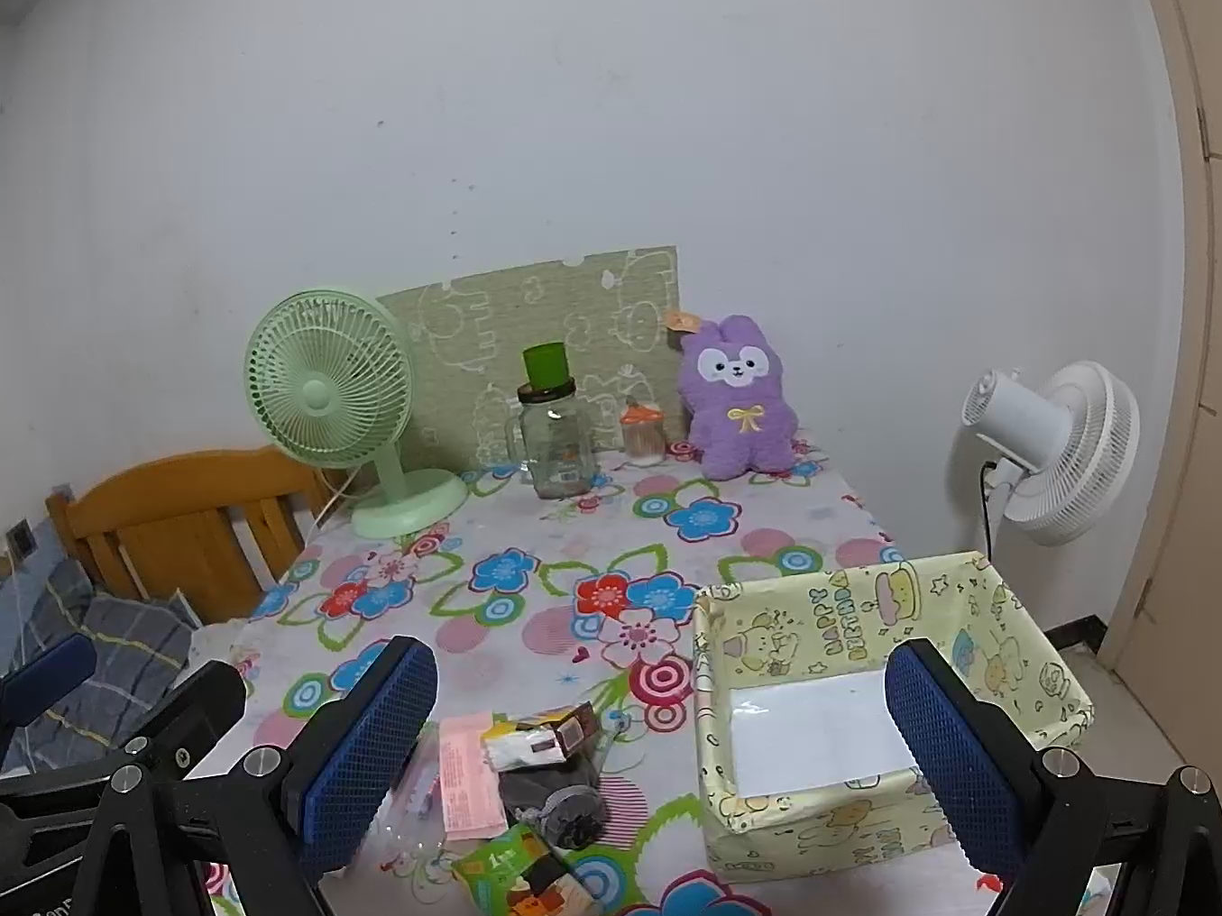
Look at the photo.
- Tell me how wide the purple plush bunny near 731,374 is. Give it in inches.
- 4.7 inches
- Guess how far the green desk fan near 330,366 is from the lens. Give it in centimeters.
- 51.2 centimeters
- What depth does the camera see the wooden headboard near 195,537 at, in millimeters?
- 788 millimeters
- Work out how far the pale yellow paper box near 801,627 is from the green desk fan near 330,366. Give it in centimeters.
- 52.3 centimeters
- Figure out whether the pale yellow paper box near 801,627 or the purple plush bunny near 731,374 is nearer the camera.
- the pale yellow paper box
